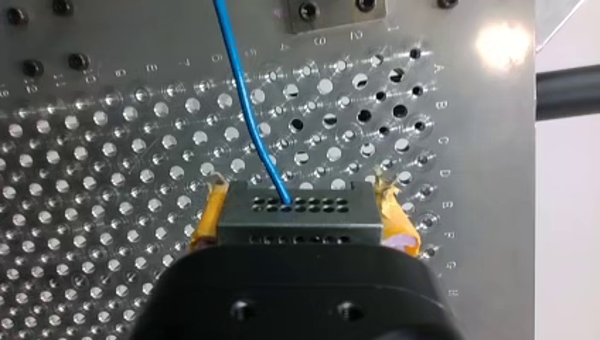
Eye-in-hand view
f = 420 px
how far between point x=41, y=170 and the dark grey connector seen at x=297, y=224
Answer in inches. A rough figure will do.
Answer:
Approximately 10 inches
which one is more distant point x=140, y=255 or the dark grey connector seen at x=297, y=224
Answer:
Point x=140, y=255
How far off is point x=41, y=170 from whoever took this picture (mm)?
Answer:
Approximately 284 millimeters
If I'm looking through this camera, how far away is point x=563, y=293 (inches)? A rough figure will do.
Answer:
Approximately 12 inches
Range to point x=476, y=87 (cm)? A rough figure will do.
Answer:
Approximately 25 centimeters
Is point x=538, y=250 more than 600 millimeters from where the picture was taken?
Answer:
No
